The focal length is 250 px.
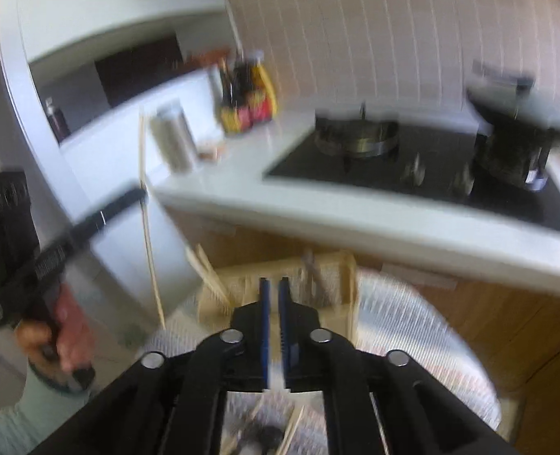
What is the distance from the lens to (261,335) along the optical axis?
0.261ft

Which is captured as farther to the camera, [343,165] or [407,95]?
[407,95]

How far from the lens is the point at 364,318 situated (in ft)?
1.157

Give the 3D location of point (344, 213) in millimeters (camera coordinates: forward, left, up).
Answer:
(387, -102, 22)

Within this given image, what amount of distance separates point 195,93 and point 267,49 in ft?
1.114

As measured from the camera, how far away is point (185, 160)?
629 millimetres

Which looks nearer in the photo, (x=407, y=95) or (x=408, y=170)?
(x=408, y=170)

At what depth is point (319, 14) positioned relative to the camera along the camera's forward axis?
598 mm

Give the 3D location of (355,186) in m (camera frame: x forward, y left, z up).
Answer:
(0.435, -0.137, 0.074)

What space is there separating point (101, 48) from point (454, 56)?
1119 millimetres

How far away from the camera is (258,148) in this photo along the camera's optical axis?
0.677 meters

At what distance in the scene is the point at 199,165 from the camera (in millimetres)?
659

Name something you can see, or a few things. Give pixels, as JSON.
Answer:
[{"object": "wooden utensil rack", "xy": [274, 287]}]

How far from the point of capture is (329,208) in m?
0.403

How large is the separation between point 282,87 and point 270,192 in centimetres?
61.2

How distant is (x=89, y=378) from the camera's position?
14.9cm

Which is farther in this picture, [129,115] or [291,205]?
[129,115]

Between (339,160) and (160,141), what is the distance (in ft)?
1.639
